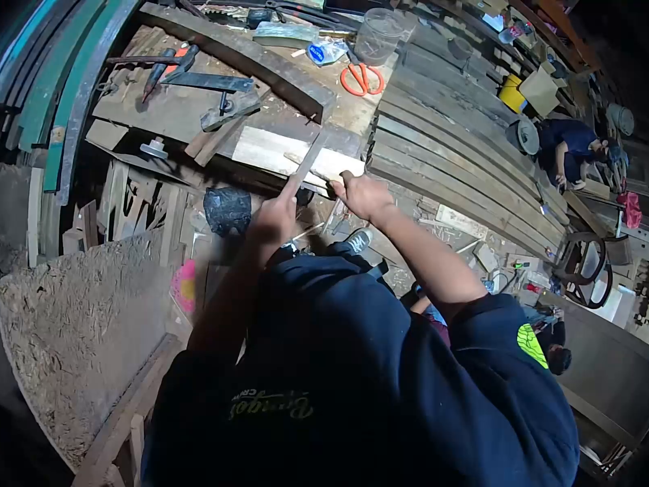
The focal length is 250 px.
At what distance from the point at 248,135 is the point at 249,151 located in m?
0.039

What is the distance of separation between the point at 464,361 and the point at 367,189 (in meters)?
0.342

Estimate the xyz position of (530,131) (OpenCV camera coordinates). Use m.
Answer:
(1.572, -0.859, 1.261)

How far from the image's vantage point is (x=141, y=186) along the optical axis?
953 mm

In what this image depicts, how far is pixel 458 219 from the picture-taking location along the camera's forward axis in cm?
146.3

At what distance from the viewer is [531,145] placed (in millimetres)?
1273

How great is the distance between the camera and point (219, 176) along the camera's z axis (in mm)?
1204

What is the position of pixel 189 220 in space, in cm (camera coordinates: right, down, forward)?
(-72.4, -12.7, 120.0)

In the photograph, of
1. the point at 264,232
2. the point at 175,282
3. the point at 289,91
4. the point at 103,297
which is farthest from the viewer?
the point at 175,282

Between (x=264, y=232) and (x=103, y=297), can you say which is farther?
(x=103, y=297)

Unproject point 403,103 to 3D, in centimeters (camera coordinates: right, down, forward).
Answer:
(49.0, -87.0, 132.1)

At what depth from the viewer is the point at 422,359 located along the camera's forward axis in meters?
0.223

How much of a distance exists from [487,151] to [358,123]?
143.0 cm

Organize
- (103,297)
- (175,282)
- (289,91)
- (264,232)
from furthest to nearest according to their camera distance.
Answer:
(175,282) → (103,297) → (289,91) → (264,232)

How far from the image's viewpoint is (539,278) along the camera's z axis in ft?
5.333

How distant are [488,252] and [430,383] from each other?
1.728m

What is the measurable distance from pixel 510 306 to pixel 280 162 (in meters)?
0.497

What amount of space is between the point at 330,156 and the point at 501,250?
1707mm

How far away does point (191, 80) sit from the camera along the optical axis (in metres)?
0.473

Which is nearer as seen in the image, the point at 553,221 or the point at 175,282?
the point at 175,282

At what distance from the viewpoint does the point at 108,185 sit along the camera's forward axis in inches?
36.05

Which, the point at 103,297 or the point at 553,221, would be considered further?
the point at 553,221

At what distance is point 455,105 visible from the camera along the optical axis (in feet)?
4.516
